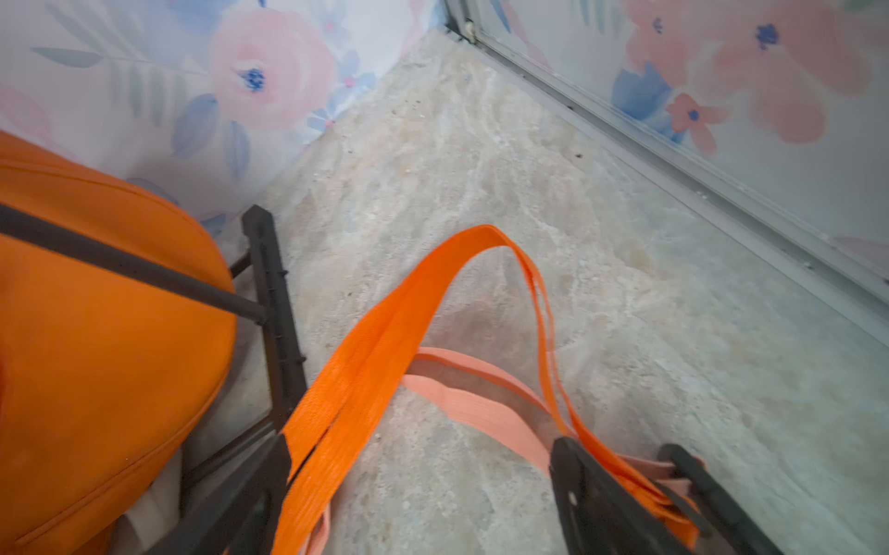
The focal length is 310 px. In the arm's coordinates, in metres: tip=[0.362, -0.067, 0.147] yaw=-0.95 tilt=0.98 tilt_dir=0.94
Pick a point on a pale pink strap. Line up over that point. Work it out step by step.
Pale pink strap: at (476, 408)
Going straight down, the gripper lands at: (509, 445)
Error right in the picture ~ -0.018 m
Error up in the picture ~ 0.020 m
Picture right, in the arm's axes = (cos(yaw), sin(yaw)) = (cos(-0.95), sin(-0.95)) = (0.582, -0.813)
Picture up, in the arm's axes = (-sin(yaw), cos(yaw)) = (0.813, 0.582)
Move = error right * picture right + error up * picture up = -0.018 * (0.582, -0.813) + 0.020 * (0.813, 0.582) = (0.006, 0.026) m
Target = tip + move = (0.362, -0.067) + (0.006, 0.026) = (0.368, -0.041) m
Distance to move = sqrt(0.006**2 + 0.026**2) = 0.027 m
Lined up already (within 0.02 m)? 0.027 >= 0.02, so no
